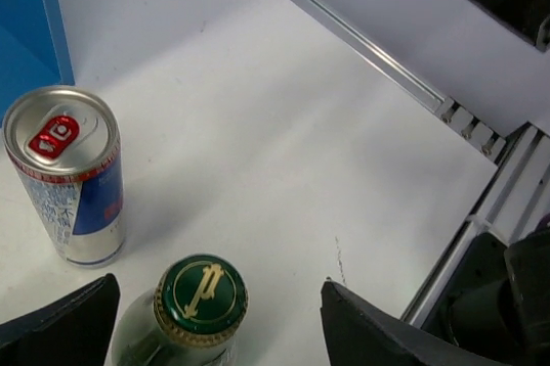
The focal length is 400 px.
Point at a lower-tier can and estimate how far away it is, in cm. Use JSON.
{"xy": [61, 133], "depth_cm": 18.8}
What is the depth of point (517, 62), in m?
0.440
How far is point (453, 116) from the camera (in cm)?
47.9
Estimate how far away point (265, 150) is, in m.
0.377
